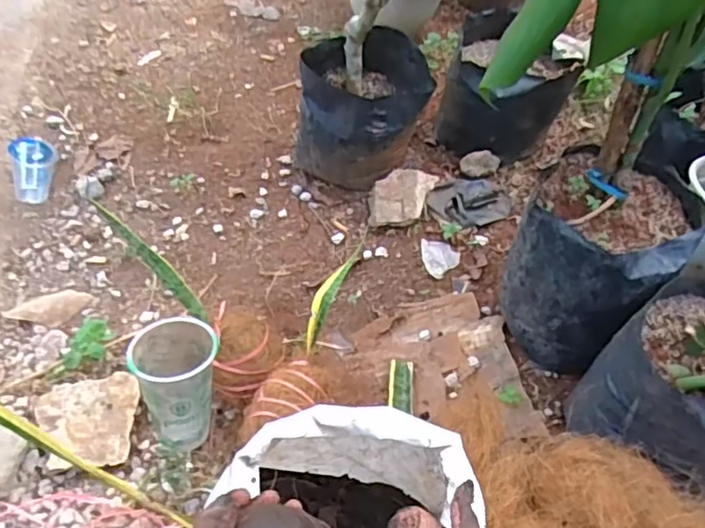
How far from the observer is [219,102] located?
3.723 ft

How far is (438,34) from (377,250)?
0.65 metres

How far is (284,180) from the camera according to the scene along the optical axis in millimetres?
1011

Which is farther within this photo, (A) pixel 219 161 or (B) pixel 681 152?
(A) pixel 219 161

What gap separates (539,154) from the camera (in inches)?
41.75

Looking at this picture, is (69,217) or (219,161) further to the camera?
(219,161)

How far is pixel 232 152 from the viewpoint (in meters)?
1.05

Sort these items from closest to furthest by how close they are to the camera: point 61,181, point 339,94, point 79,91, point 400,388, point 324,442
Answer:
point 324,442, point 400,388, point 339,94, point 61,181, point 79,91

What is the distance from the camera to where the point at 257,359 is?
27.83 inches

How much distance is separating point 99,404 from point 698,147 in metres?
0.89

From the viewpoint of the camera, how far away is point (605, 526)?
1.650 ft

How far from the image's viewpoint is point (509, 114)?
3.166 ft

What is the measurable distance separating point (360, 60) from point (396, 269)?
331 millimetres

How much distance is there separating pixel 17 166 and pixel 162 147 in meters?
0.23

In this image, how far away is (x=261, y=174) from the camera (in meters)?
1.02

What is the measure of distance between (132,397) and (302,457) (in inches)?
10.97

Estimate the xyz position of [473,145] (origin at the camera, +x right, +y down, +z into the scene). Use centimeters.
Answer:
(20.5, -20.1, 101.5)

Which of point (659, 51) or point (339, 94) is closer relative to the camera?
point (659, 51)

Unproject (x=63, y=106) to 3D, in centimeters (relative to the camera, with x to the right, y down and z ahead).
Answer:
(-52.2, -28.5, 108.4)

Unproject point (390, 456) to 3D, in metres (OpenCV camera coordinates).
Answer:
(0.035, 0.180, 0.561)

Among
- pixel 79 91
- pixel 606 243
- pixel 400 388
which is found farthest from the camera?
pixel 79 91

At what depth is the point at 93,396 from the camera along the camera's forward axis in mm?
718

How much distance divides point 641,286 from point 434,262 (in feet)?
1.03
